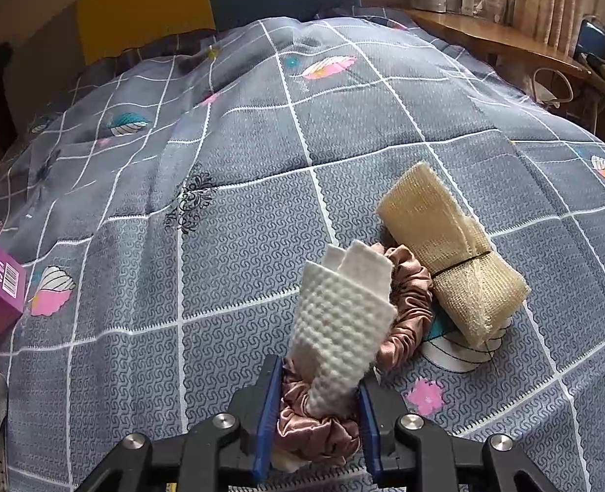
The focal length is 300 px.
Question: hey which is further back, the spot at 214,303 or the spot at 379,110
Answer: the spot at 379,110

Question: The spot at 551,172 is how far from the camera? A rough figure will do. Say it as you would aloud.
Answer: nine inches

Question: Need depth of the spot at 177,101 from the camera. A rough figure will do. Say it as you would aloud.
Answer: seventeen inches

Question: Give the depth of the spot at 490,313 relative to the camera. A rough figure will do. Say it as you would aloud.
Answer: five inches

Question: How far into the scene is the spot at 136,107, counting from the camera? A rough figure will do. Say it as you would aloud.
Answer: sixteen inches

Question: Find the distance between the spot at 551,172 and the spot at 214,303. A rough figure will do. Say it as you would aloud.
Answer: thirteen inches

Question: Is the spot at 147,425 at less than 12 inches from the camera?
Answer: yep

